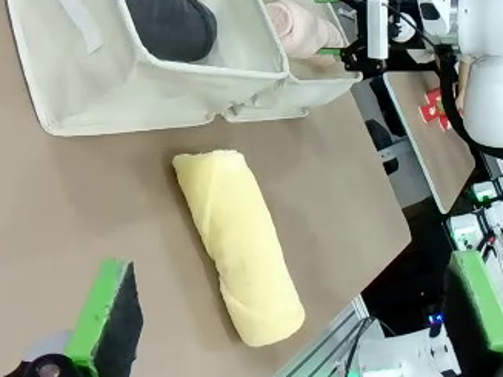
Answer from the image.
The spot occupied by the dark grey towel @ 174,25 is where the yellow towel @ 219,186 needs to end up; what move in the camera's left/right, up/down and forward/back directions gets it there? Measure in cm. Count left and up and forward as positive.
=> 5.3, 17.5, 2.3
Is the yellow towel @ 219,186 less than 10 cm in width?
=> yes
